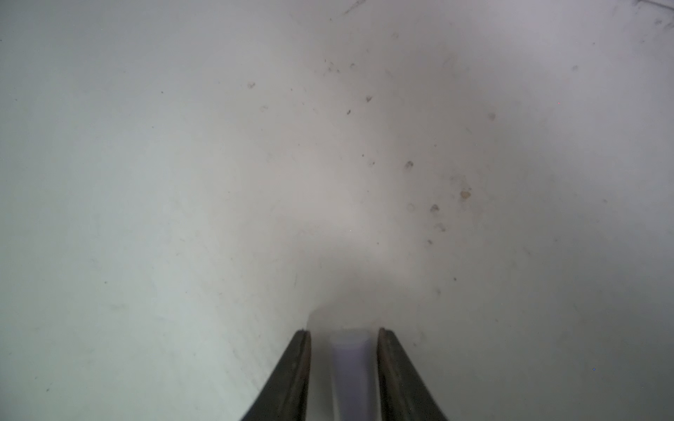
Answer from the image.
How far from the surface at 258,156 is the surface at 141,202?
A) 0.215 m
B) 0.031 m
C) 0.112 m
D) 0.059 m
D
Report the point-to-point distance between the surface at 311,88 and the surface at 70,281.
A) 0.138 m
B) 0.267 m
A
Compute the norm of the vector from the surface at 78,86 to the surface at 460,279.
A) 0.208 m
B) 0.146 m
A
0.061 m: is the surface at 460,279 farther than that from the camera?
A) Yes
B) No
A
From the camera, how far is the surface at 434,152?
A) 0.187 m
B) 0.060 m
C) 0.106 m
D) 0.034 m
C
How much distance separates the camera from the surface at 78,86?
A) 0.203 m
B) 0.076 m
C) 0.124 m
C
